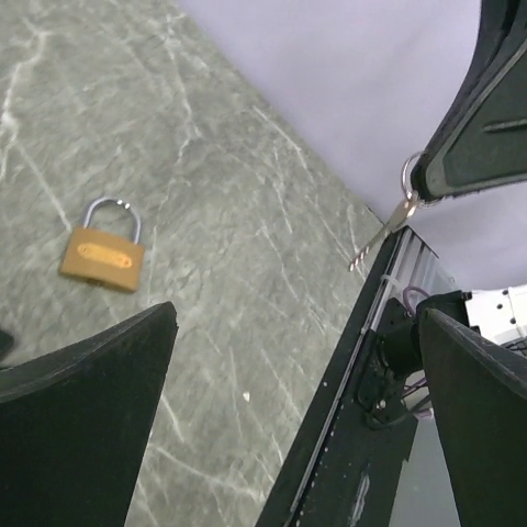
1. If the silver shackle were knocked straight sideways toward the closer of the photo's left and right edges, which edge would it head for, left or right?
left
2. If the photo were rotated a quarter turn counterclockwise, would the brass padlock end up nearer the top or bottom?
bottom
